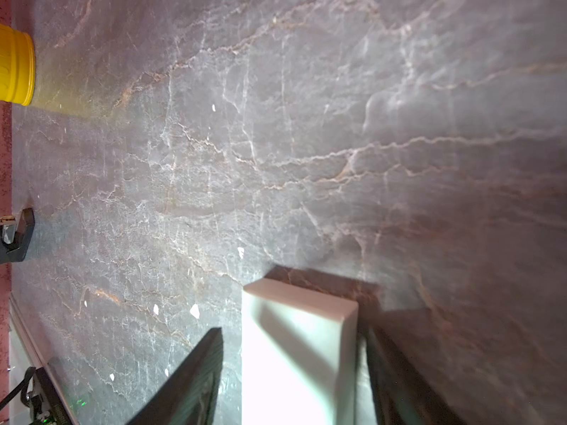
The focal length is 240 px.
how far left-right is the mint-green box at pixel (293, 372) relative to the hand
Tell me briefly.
Just about 0.1 centimetres to the right.

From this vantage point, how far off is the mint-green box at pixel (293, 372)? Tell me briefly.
I'd say 9.6 centimetres.

